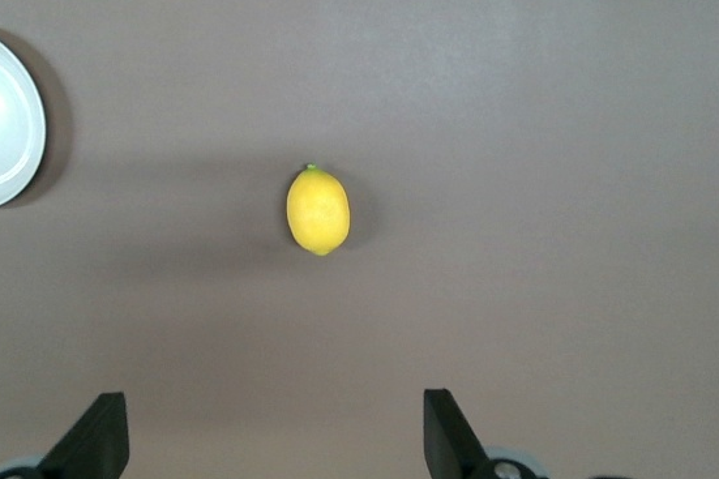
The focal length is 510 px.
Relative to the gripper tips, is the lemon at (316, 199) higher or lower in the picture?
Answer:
The lemon at (316, 199) is higher in the picture.
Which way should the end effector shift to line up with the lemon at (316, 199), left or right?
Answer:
Right.
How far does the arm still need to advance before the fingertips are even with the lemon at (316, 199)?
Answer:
Something like 0.332 metres.
